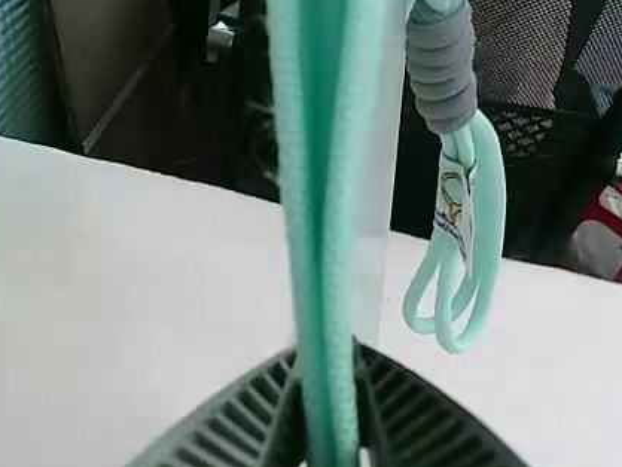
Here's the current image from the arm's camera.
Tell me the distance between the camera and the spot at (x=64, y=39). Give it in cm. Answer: The camera is 93.7 cm from the spot at (x=64, y=39).
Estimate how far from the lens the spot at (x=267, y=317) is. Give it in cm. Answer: Around 37.8 cm.
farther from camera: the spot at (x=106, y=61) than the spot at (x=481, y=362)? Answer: yes
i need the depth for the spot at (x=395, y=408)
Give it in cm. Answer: Roughly 11.3 cm from the viewpoint.
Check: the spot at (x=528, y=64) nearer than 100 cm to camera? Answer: yes
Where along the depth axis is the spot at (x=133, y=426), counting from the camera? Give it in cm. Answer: About 31.9 cm.
